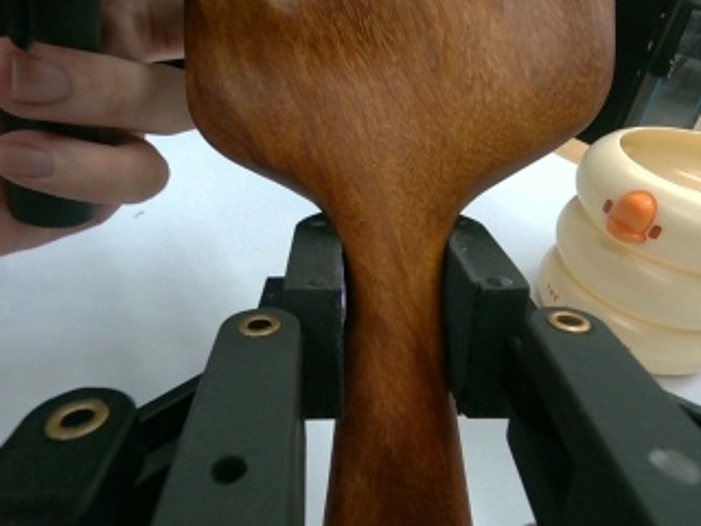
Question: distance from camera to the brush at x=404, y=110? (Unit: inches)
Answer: 3.4 in

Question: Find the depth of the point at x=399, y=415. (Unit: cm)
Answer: 8.1 cm

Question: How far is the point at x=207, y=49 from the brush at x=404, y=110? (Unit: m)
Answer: 0.036 m

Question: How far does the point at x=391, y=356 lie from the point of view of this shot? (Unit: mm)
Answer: 84 mm

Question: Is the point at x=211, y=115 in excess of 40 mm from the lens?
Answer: Yes

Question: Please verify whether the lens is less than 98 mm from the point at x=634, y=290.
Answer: No

